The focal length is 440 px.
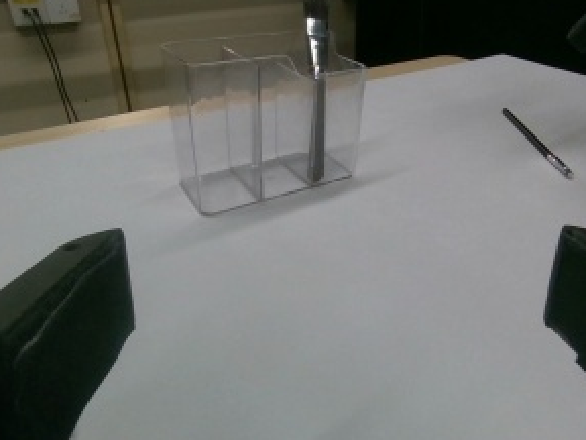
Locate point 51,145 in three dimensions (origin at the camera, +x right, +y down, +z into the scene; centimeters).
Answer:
(-21.1, -6.5, 38.5)

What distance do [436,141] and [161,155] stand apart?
247 millimetres

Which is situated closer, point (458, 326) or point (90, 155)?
point (458, 326)

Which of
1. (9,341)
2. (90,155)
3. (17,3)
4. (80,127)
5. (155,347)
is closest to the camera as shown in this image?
(9,341)

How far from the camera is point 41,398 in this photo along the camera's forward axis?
6.1cm

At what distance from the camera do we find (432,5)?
142.9 cm

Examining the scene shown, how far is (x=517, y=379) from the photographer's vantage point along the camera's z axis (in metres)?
0.197

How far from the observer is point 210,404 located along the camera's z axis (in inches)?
7.24

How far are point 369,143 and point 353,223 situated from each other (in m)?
0.130

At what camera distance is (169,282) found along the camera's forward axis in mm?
245

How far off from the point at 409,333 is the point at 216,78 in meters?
0.173

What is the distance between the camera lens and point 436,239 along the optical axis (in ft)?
0.924

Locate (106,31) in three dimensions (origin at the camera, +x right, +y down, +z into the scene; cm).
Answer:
(-56.7, -57.3, 133.5)

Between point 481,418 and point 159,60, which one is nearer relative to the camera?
point 481,418

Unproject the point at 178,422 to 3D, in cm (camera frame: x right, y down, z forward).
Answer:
(-4.6, 8.1, 17.7)

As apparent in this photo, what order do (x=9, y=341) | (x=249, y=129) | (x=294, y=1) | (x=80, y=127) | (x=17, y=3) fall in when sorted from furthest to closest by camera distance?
1. (x=294, y=1)
2. (x=17, y=3)
3. (x=80, y=127)
4. (x=249, y=129)
5. (x=9, y=341)

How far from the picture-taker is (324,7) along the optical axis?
32.3cm

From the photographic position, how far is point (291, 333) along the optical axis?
217 millimetres

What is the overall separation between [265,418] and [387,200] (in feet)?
0.613

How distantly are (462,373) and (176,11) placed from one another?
1520 millimetres

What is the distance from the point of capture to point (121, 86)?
1435mm

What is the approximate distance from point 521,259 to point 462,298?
0.190 ft

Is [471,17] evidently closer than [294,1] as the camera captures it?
Yes
